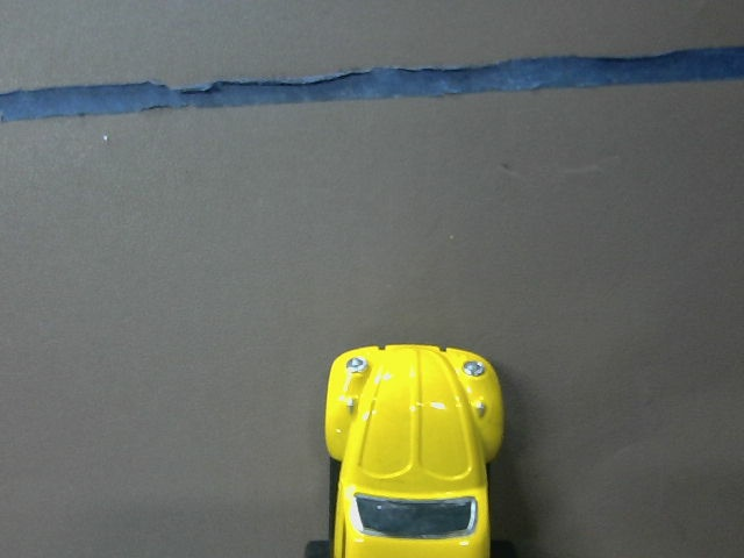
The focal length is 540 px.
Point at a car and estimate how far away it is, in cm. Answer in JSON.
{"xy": [414, 412], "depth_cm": 12.5}
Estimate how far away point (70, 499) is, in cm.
16.8
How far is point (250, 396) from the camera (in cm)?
16.5
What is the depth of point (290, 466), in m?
0.165
